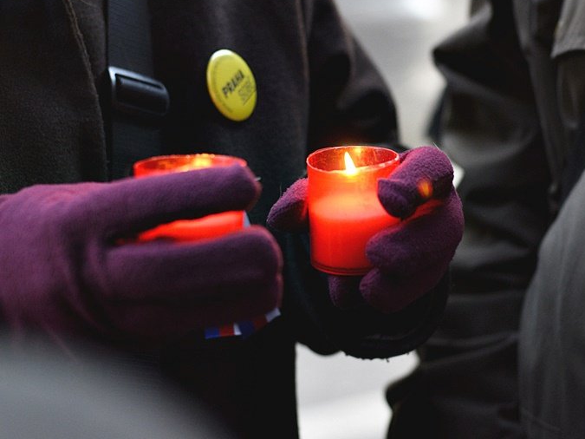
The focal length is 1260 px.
- I want to know how far the purple fleece glove at (401, 242) is from the tricolor ribbon at (242, 326).
[A] 0.445 metres
[B] 0.047 metres
[C] 0.210 metres
[D] 0.099 metres
- [D]
- What's the camera's distance to the tricolor ribbon at (242, 326)?
[A] 0.329 metres
[B] 0.682 metres
- [B]
- The purple fleece glove at (401, 242) or the black plastic buckle: which one is nearer the camera?
[A] the purple fleece glove
[B] the black plastic buckle
- [A]
- Can you tell how far the yellow round badge is from the camera?
[A] 0.419 metres
[B] 1.862 metres
[C] 0.883 metres
- [C]
- the lit candle at (346, 206) or the spot at pixel (328, 317) nearer to camera
[A] the lit candle at (346, 206)
[B] the spot at pixel (328, 317)
- [A]
- Please identify which of the spot at pixel (524, 139) and the spot at pixel (55, 166) is nearest the camera.
[A] the spot at pixel (55, 166)
[B] the spot at pixel (524, 139)
- [A]
- Report the depth value at the spot at pixel (244, 75).
[A] 0.540 metres
[B] 0.324 metres
[C] 0.195 metres
[D] 0.900 metres
- [D]
